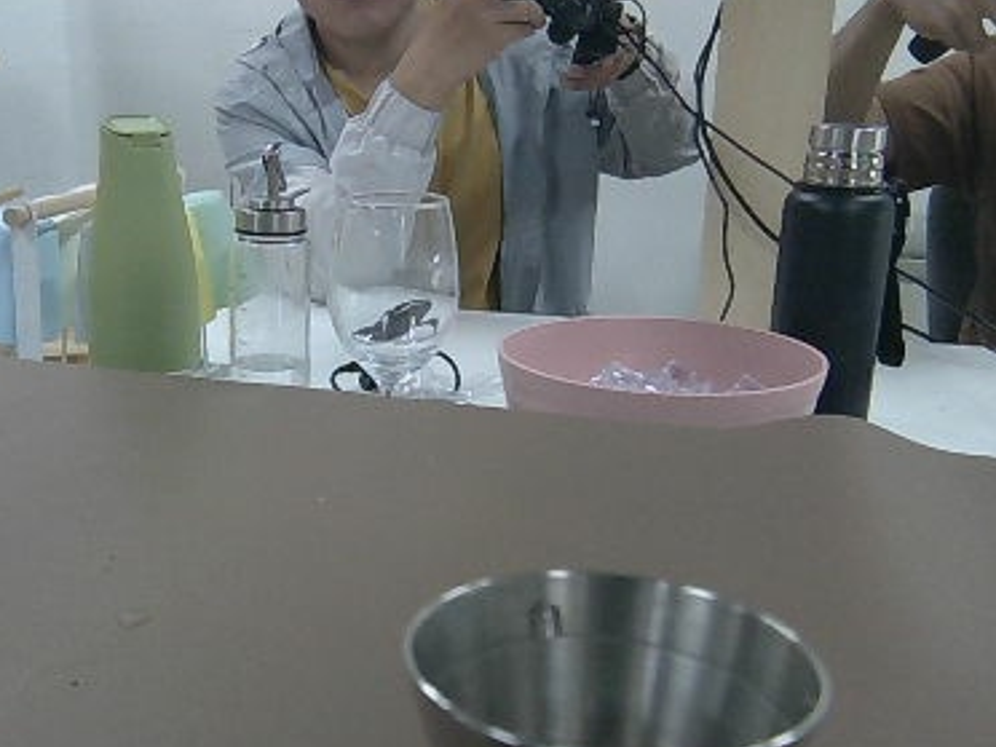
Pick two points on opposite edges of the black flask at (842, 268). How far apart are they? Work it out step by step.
Physical size: about 6.5 cm
Opposite edges: (780, 262), (883, 273)
Size in pixels = sqrt((883 - 780)^2 + (273 - 262)^2) = 104 px
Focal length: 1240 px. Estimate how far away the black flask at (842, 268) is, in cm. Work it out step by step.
Distance from the camera = focal length * physical size / size in pixels = 1240 * 6.5 / 104 = 77.5 cm
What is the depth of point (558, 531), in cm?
47.9
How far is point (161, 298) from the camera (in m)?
0.75
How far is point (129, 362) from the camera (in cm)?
75.7
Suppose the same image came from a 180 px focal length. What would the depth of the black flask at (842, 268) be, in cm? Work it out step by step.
Distance from the camera = focal length * physical size / size in pixels = 180 * 6.5 / 104 = 11.2 cm
